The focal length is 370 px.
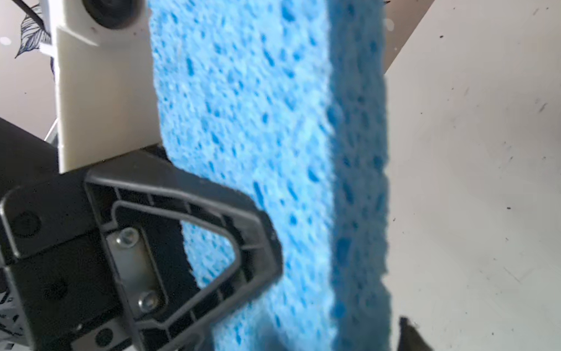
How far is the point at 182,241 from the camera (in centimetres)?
13.6

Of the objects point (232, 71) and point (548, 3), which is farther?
point (548, 3)

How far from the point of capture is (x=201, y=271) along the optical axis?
0.428ft

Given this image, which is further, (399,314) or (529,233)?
(399,314)

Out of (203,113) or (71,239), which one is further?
(71,239)

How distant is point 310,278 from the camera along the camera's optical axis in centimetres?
8.1

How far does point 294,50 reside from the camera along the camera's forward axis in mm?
65

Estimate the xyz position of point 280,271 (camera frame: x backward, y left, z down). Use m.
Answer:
(-0.089, 0.000, 0.020)

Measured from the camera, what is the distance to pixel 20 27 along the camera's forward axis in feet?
1.744

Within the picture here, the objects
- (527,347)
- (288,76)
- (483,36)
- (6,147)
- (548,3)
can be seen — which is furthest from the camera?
(483,36)

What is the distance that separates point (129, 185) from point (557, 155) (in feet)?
1.113

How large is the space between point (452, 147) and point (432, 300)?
0.511 feet

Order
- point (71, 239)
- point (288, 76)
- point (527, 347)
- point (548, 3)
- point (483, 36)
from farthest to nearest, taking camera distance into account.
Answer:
point (483, 36) → point (548, 3) → point (527, 347) → point (71, 239) → point (288, 76)

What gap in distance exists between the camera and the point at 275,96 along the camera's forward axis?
0.074 m

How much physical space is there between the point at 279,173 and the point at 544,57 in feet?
1.292

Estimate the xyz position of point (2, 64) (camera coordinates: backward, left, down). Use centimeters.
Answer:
(-54.7, 39.6, -15.1)

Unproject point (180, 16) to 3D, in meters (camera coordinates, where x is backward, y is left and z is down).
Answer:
(-0.100, 0.027, -0.041)

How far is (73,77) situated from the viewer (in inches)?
5.49

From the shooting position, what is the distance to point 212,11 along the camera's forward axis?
0.277 feet

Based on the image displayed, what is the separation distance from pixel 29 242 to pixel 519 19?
1.582ft

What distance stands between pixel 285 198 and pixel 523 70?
1.290 ft

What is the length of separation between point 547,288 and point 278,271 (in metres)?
0.279

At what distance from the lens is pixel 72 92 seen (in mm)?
141
